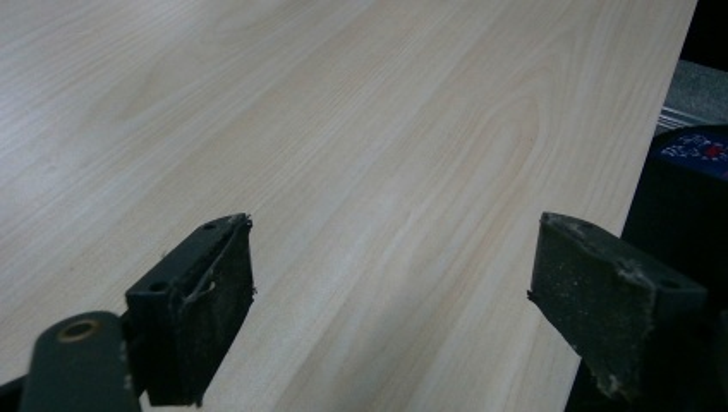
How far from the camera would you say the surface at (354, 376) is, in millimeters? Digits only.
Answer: 131
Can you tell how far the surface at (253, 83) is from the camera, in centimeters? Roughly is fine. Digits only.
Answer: 22
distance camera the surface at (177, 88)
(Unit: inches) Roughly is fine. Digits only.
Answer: 8
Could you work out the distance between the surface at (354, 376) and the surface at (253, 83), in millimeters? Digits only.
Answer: 168
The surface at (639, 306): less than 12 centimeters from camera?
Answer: Yes.
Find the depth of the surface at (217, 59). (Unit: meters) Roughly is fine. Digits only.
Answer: 0.23
